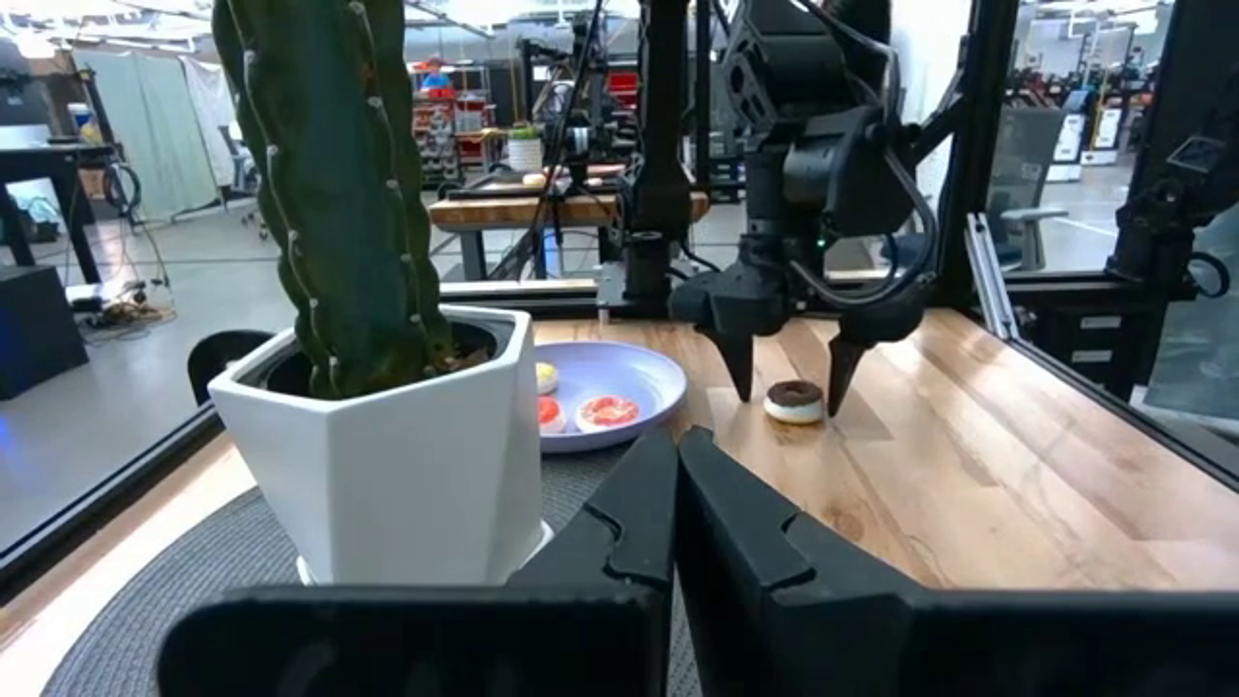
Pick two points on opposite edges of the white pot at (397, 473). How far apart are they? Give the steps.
Real size ≈ 12.5 cm
Edge pixels: (245, 460), (537, 442)
Size in pixels = √((537 - 245)² + (460 - 442)²) = 293 px
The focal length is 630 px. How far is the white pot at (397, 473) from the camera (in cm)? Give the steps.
Distance from the camera = focal length × real size / size in pixels = 630 × 12.5 / 293 = 26.9 cm
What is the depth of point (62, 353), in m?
2.57
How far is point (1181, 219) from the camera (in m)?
0.71
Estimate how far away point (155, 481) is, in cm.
43.2
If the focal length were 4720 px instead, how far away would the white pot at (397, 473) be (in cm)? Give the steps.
Distance from the camera = focal length × real size / size in pixels = 4720 × 12.5 / 293 = 201.4 cm
